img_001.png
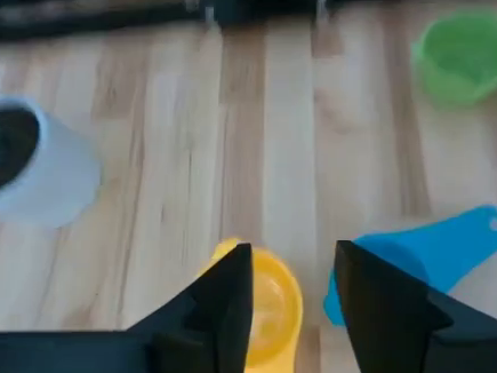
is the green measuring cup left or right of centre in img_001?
right
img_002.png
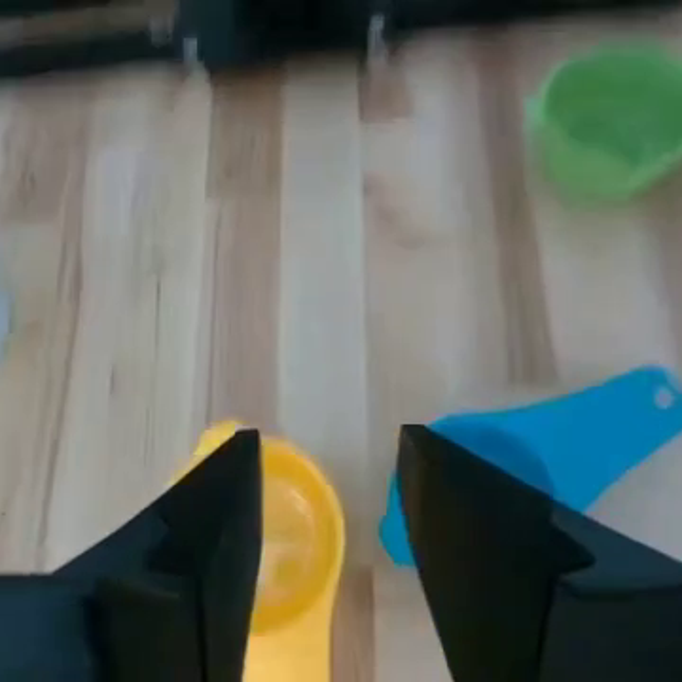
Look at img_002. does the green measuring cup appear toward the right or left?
right
